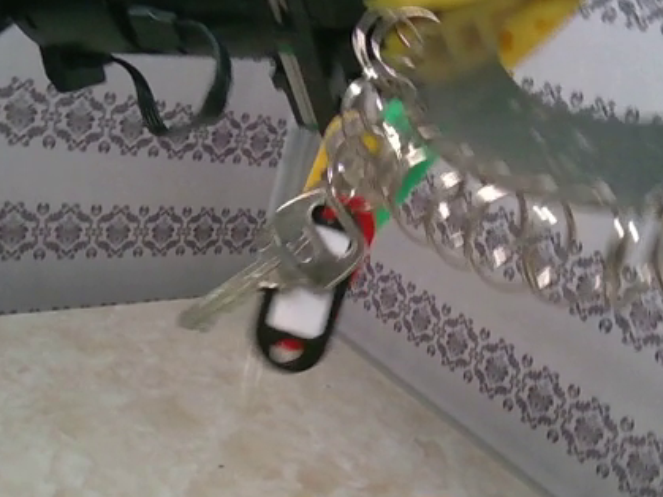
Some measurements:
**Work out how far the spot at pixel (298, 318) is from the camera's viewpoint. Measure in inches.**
6.6

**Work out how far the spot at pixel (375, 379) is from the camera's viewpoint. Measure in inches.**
29.2

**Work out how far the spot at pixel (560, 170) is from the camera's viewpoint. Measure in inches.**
5.1

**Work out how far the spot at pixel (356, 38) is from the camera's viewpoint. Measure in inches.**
7.7

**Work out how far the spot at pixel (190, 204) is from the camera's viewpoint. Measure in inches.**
33.1

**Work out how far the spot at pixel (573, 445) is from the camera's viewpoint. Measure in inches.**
24.1

